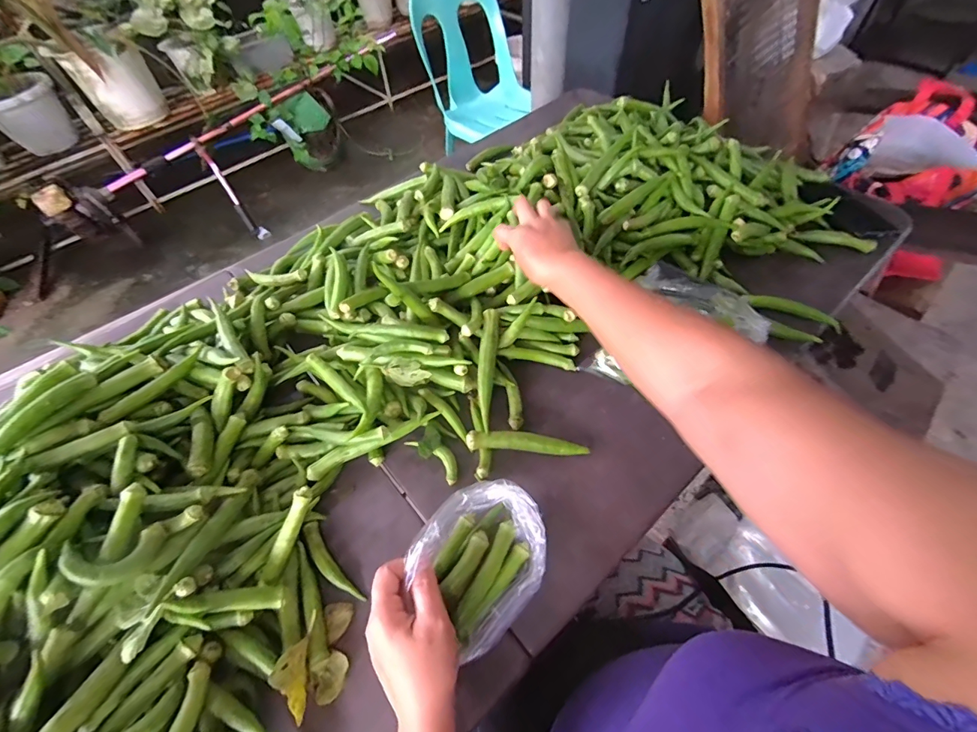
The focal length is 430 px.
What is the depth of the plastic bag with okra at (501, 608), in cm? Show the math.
Edge pixels: (505, 479), (460, 664)
Physical span: about 18.1 cm
Span in pixels = sqrt((505 - 460)^2 + (664 - 479)^2) = 190 px
Distance = focal length * physical span / span in pixels = 430 * 18.1 / 190 = 41.0 cm
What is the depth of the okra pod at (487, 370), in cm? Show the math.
Edge pixels: (496, 310), (482, 430)
Physical span: about 15.2 cm
Span in pixels = sqrt((496 - 482)^2 + (430 - 310)^2) = 121 px
Distance = focal length * physical span / span in pixels = 430 * 15.2 / 121 = 54.0 cm
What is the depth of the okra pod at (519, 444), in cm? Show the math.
Edge pixels: (465, 440), (587, 447)
Physical span: about 14.1 cm
Span in pixels = sqrt((587 - 465)^2 + (447 - 440)^2) = 122 px
Distance = focal length * physical span / span in pixels = 430 * 14.1 / 122 = 49.7 cm
